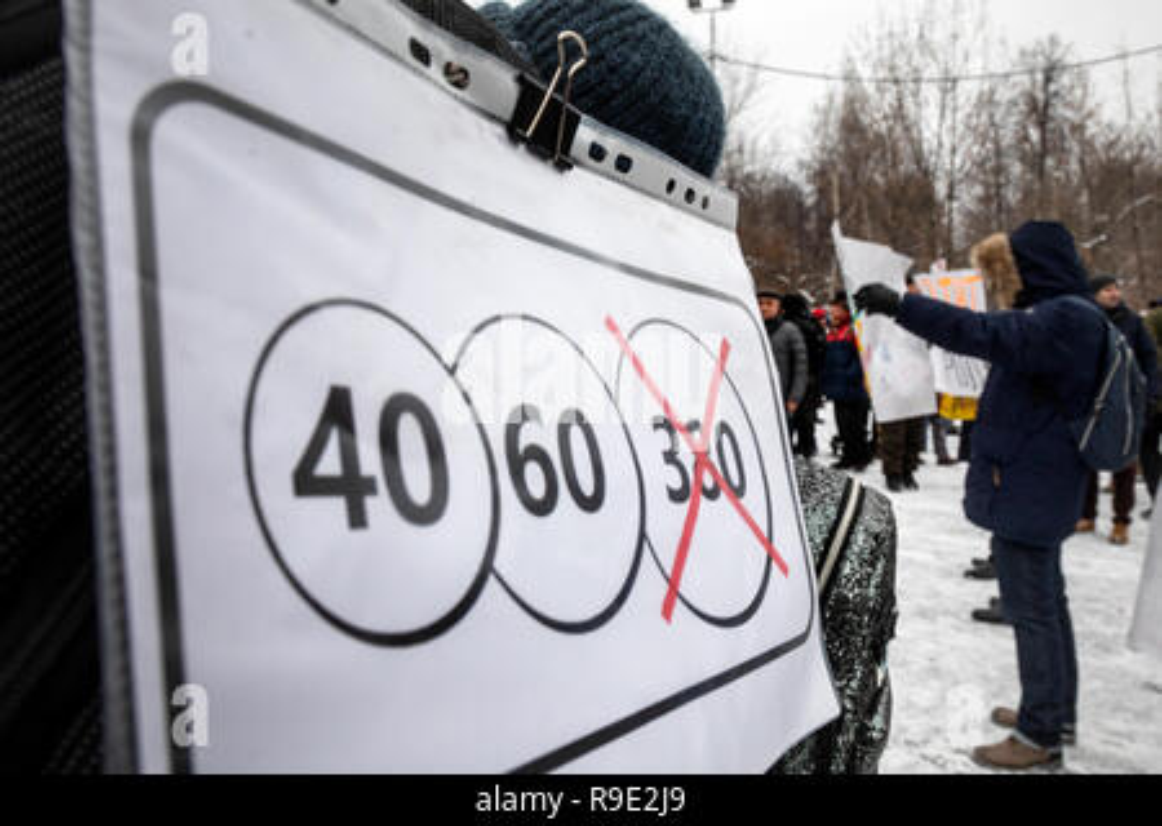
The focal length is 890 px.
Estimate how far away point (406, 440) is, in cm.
107.2
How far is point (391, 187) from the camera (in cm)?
110.9
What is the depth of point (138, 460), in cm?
92.9
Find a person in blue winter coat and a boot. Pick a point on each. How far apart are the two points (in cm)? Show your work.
Person in blue winter coat: pixel (1026, 455), depth ≈ 289.2 cm
Boot: pixel (1016, 757), depth ≈ 294.8 cm
Offset across the image ≈ 100.3 cm
Depth offset = 294.8 - 289.2 = 5.6 cm
Total distance = sqrt(offset across the image^2 + depth offset^2) = sqrt(100.3^2 + 5.6^2) = 100.5 cm
